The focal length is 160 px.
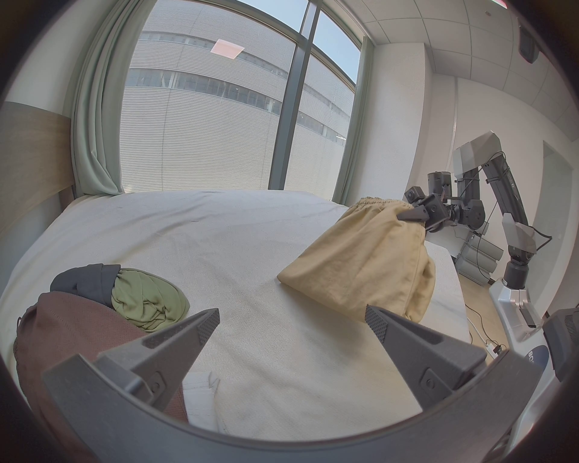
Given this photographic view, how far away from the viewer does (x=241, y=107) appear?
3.435 feet

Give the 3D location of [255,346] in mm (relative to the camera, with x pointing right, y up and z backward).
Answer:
(-48, -163, -191)

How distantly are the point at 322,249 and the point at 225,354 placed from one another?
0.235 metres

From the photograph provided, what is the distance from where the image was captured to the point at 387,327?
63 millimetres

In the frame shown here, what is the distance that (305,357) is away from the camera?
187mm

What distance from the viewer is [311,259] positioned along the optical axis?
0.957 feet

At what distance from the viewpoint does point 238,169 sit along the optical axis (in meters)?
1.296

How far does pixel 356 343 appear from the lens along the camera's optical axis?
21.3cm

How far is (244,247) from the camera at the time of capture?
42.3cm

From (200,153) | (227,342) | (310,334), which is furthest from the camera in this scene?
(200,153)

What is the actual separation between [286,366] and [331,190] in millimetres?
2185

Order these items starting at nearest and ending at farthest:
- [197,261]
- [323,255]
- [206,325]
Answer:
[206,325], [323,255], [197,261]

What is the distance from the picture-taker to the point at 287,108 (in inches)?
48.64

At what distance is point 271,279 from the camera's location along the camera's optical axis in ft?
1.081

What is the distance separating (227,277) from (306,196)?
1267 mm

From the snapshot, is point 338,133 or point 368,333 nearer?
point 368,333

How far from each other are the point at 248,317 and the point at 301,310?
0.315 feet

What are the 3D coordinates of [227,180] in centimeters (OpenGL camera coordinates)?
(-54.0, 44.7, -126.9)

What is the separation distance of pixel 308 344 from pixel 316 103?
6.571ft

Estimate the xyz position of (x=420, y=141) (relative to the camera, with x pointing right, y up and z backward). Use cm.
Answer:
(163.9, 112.8, -141.3)

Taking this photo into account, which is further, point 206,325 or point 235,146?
point 235,146

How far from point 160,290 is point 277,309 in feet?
0.655

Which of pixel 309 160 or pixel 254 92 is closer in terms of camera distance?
pixel 254 92
